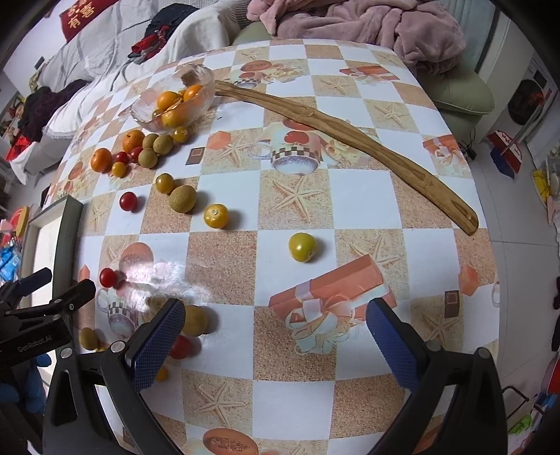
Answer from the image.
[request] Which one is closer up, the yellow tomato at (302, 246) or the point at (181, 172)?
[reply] yellow tomato at (302, 246)
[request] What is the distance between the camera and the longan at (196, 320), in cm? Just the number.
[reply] 15.1
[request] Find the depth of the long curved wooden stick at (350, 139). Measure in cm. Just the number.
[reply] 19.7
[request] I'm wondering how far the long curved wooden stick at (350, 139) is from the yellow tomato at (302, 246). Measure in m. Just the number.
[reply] 0.128
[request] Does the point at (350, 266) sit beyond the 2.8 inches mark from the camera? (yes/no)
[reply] Yes.
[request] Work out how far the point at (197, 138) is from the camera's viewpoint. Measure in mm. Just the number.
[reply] 234
